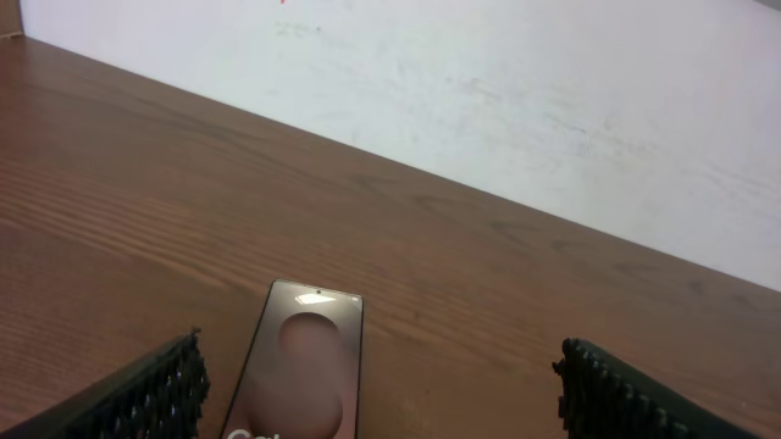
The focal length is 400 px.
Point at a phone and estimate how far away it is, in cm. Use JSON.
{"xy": [294, 403], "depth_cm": 24.6}
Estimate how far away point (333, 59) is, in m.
0.555
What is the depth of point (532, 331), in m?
0.388
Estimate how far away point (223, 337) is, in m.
0.272
